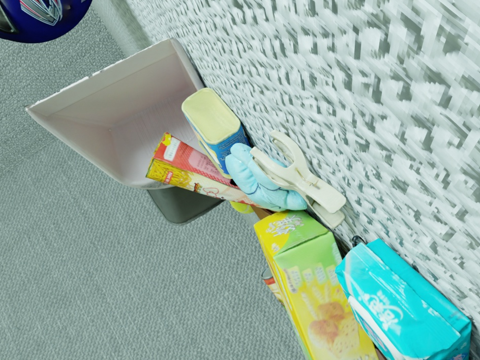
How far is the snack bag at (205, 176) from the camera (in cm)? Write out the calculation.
Endpoints: (147, 169), (259, 206)
Actual size ≈ 18.0 cm
Apparent size = √((259 - 147)² + (206 - 169)²) = 118 px
Focal length ≈ 470 px
Distance from the camera = focal length × actual size / apparent size = 470 × 18.0 / 118 = 71.7 cm
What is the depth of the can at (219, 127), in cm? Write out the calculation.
Endpoints: (183, 101), (231, 177)
Actual size ≈ 12.4 cm
Apparent size = √((231 - 183)² + (177 - 101)²) = 90 px
Distance from the camera = focal length × actual size / apparent size = 470 × 12.4 / 90 = 64.8 cm
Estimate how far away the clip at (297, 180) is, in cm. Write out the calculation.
Endpoints: (270, 133), (344, 215)
Actual size ≈ 9.7 cm
Apparent size = √((344 - 270)² + (215 - 133)²) = 110 px
Distance from the camera = focal length × actual size / apparent size = 470 × 9.7 / 110 = 41.4 cm
